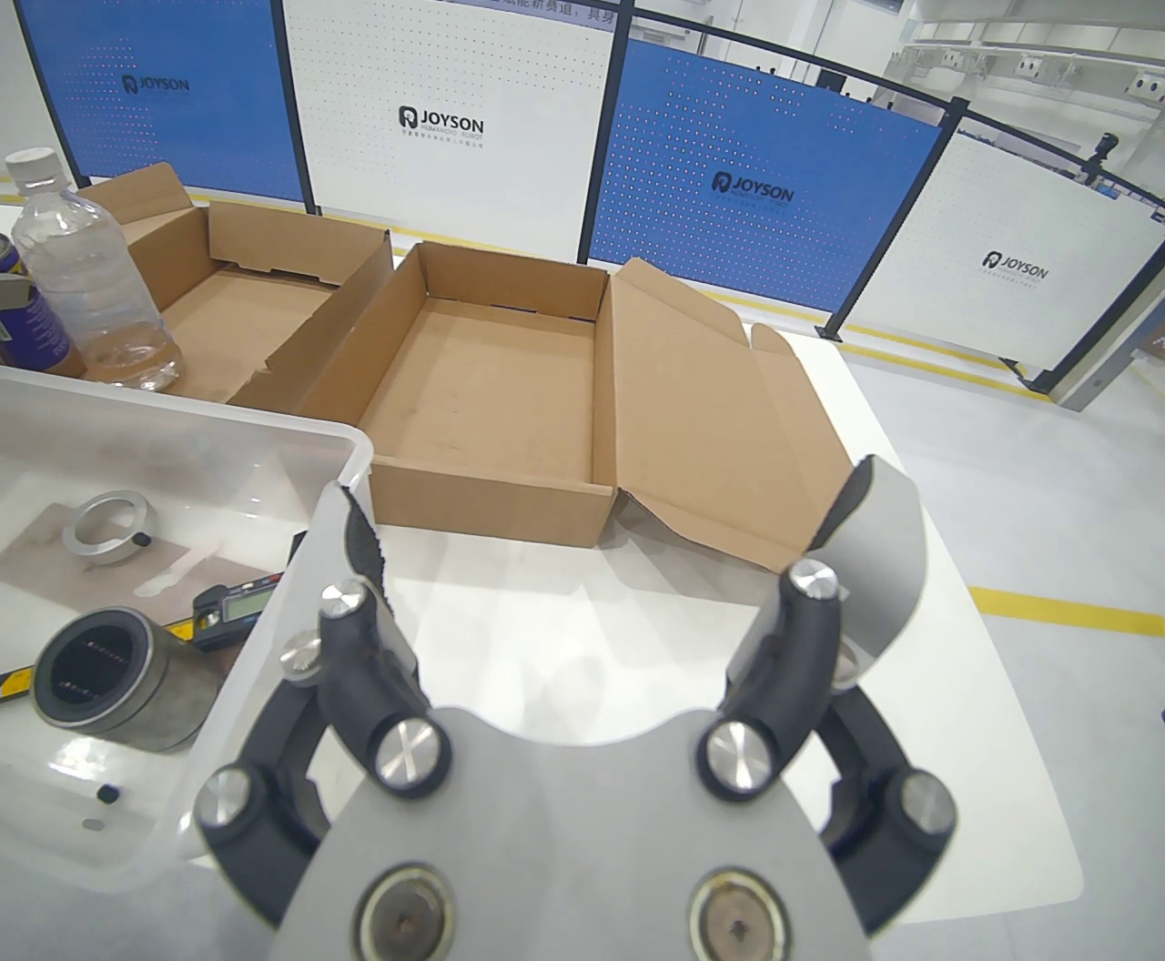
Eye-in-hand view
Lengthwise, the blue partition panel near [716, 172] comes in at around 139.1 cm.
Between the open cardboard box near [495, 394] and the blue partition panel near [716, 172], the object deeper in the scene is the blue partition panel.
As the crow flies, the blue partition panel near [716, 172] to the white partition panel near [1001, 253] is 150.0 cm.
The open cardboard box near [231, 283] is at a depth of 46.5 cm.
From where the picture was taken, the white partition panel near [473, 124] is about 195.3 cm away.
